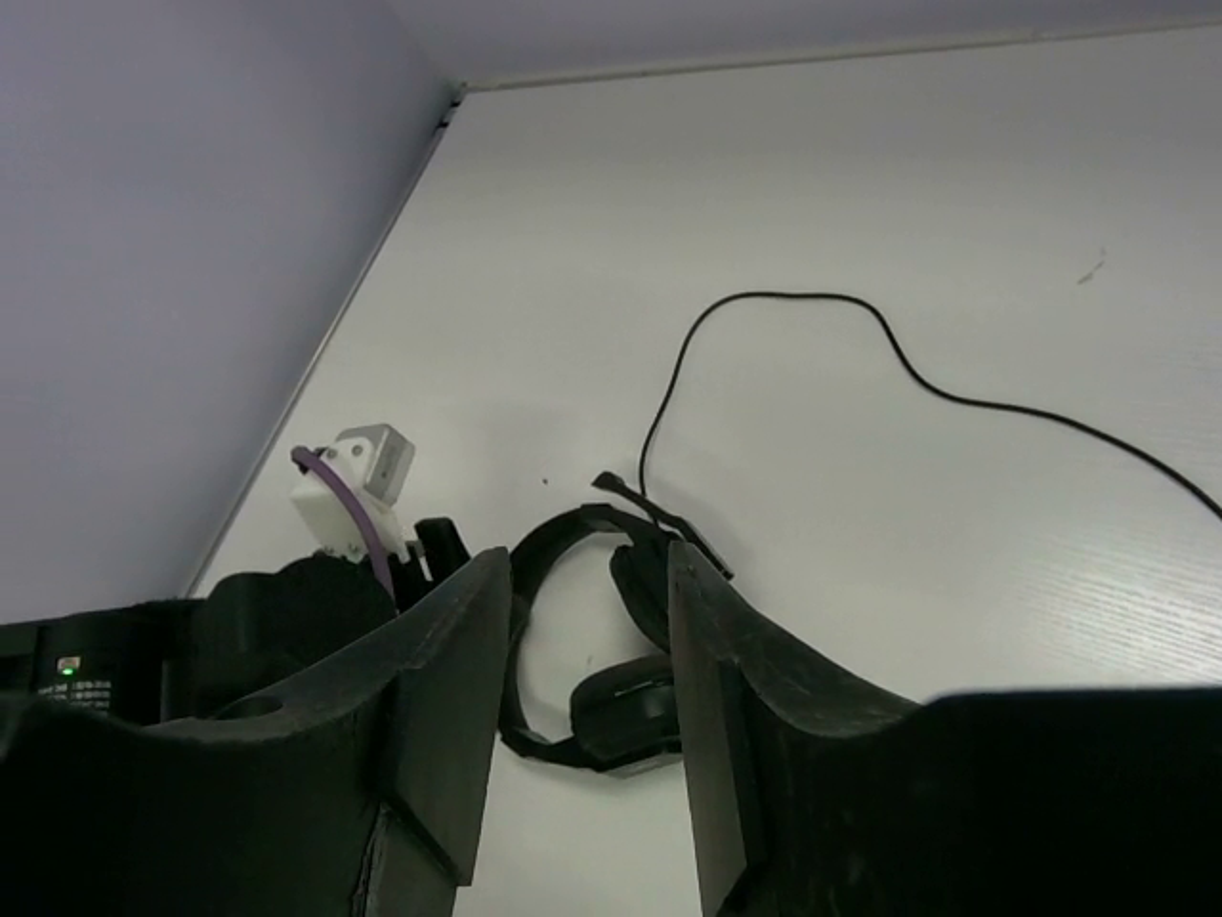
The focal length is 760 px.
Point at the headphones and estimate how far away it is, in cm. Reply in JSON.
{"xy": [621, 711], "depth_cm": 38.9}
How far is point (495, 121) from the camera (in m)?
0.792
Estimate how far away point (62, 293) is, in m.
0.631
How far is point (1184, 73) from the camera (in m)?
0.460
